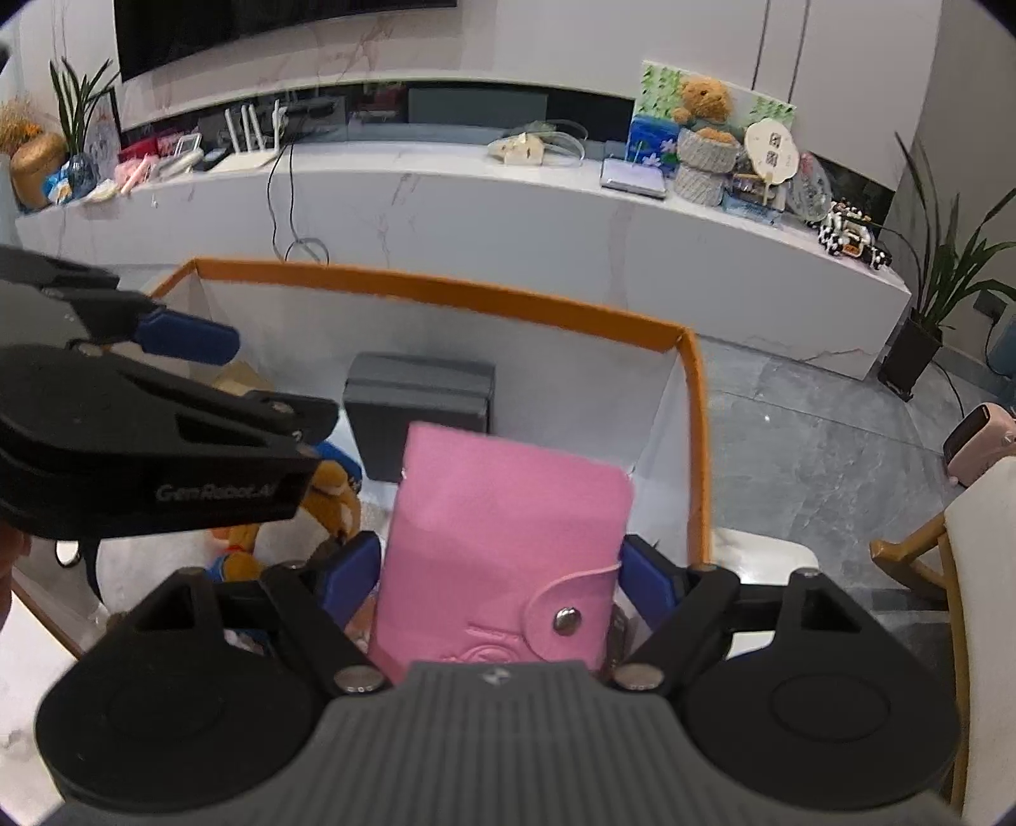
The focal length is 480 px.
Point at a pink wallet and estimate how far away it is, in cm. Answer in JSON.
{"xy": [506, 534], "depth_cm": 12.6}
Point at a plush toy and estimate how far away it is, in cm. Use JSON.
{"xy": [707, 96], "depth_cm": 78.5}
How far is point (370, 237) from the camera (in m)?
1.088
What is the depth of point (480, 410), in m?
0.231
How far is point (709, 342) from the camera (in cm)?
107.5
